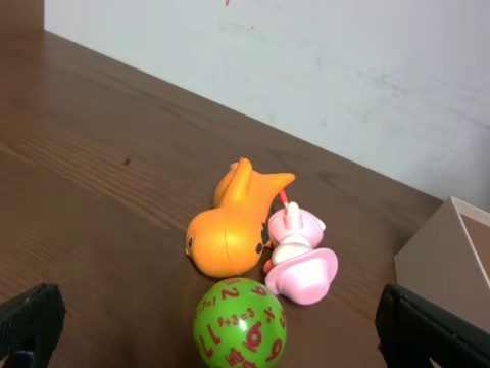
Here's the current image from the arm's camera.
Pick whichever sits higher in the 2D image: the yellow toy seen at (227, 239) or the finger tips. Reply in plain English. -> The yellow toy seen at (227, 239) is higher in the 2D image.
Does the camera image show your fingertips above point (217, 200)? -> No.
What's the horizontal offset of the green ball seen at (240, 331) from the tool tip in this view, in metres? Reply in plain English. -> Compared with the fingertips, the green ball seen at (240, 331) sits off to the side by 0.017m right.
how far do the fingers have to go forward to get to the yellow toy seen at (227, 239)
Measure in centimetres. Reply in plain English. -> Looking down the gripper's axis, the fingertips are behind the yellow toy seen at (227, 239) by 15.6cm.
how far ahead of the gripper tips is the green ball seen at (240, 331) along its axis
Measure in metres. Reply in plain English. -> Looking down the gripper's axis, the fingertips are behind the green ball seen at (240, 331) by 0.078m.
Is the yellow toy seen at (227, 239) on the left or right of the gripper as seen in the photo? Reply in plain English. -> The lateral correction needed for the yellow toy seen at (227, 239) is to the right.
